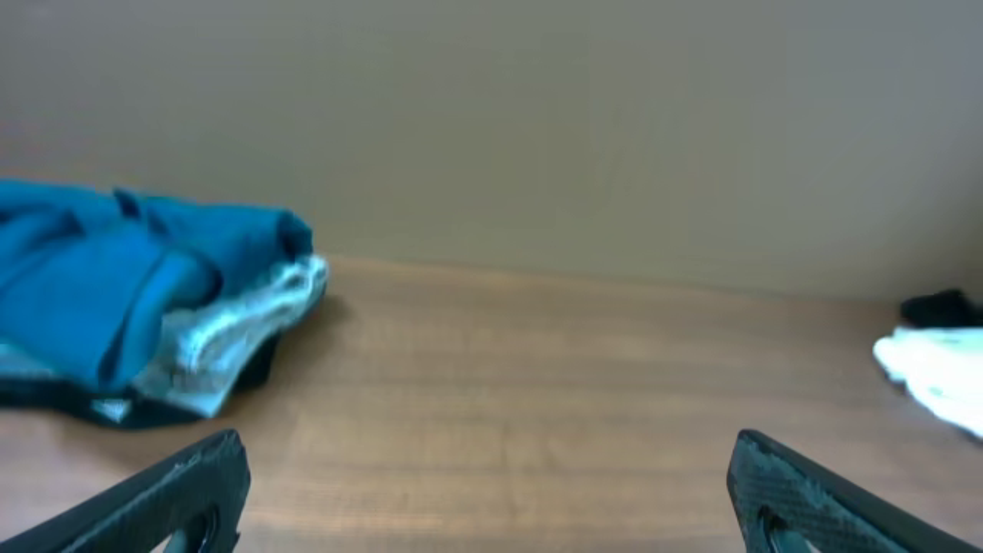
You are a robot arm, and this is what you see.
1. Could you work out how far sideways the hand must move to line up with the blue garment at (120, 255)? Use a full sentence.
Relative to the jaws, the side-to-side position of the blue garment is 24.6 cm to the left.
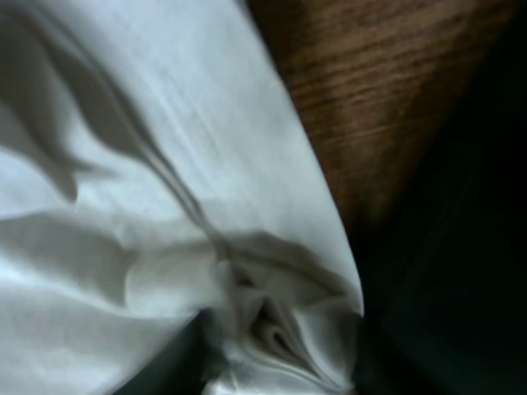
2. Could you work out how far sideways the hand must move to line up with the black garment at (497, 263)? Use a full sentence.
Relative to the jaws, the side-to-side position of the black garment at (497, 263) is 5.2 cm to the right.
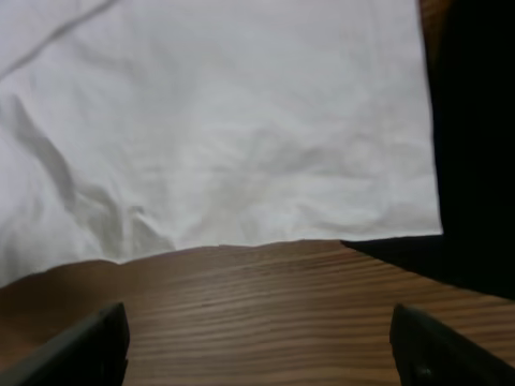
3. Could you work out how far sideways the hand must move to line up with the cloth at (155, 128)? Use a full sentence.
Relative to the jaws, the side-to-side position of the cloth at (155, 128) is 7.7 cm to the left.
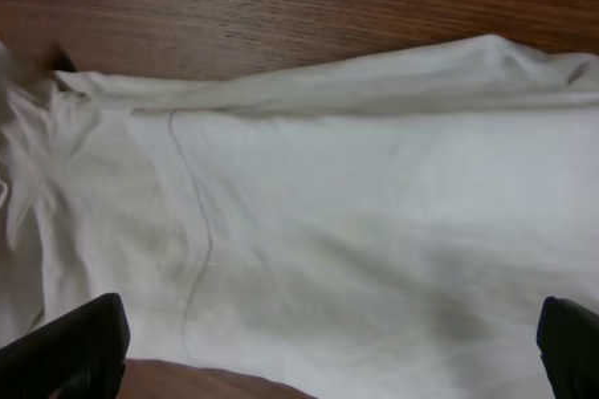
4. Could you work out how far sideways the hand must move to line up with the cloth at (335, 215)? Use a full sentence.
Relative to the jaws, the side-to-side position of the cloth at (335, 215) is 0.3 cm to the left.
